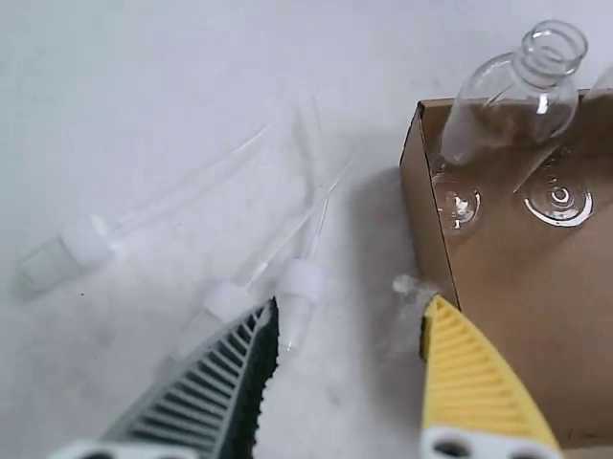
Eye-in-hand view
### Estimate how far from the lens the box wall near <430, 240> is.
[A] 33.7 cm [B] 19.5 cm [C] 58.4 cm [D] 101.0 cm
B

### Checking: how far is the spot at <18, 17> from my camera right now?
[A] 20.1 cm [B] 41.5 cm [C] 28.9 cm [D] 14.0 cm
C

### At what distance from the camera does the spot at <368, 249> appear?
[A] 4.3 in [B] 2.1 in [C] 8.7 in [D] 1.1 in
C

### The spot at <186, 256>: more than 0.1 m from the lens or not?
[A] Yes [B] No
A

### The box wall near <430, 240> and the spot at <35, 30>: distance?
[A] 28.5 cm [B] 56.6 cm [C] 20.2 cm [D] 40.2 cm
A

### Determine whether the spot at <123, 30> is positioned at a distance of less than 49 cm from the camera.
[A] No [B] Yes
B

